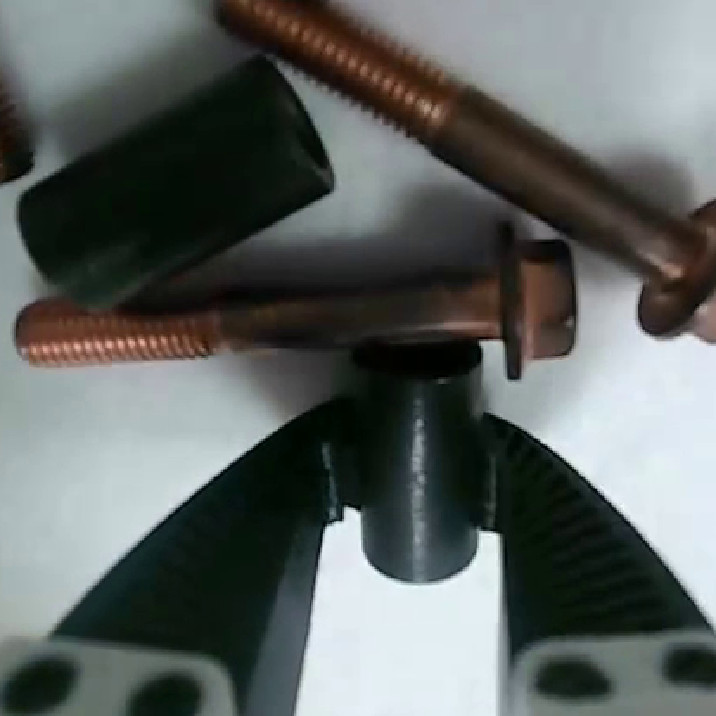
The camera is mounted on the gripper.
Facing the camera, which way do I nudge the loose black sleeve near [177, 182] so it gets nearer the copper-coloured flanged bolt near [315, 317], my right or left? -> Left.
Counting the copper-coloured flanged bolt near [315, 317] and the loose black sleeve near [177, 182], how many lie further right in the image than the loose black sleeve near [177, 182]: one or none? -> One.
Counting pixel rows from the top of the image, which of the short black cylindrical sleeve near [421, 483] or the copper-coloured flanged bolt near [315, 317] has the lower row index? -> The copper-coloured flanged bolt.
